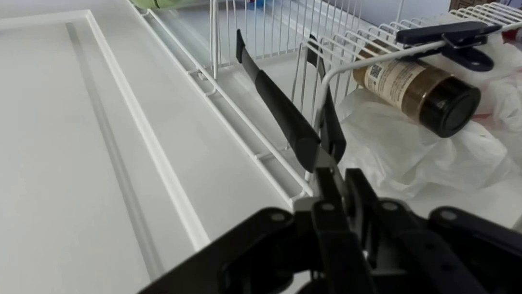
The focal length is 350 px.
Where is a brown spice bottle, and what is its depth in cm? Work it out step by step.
Location: (417, 90)
Endpoints: (402, 110), (430, 65)
Size in the image = √((430 − 402)² + (110 − 65)²) = 53 px
Actual size ≈ 4.0 cm
Depth = focal length × actual size / size in the image = 350 × 4.0 / 53 = 26.4 cm
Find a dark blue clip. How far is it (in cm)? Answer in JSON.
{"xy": [446, 39], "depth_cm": 27.1}
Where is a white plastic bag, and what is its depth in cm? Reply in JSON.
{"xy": [422, 155], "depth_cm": 29.0}
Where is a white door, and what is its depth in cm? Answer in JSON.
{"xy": [85, 146], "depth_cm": 35.7}
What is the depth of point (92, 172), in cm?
32.9
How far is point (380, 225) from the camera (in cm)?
12.1
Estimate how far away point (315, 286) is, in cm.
9.1
